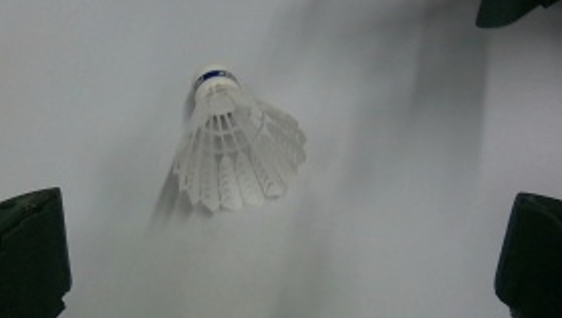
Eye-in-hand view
From this vantage point, how far off is the surface at 162,45?
10.9 inches.
i need the depth for the surface at 101,149
9.5 inches.
The surface at 454,7 or the surface at 139,105: which one is nearer the camera?
The surface at 139,105.
So how far away from us is the surface at 424,95 in this picture?
10.4 inches.
Which lies at a shorter distance from the camera: the surface at 192,232 or the surface at 538,131?
The surface at 192,232.
what's the real distance the surface at 162,45 to the surface at 139,105
1.9 inches.
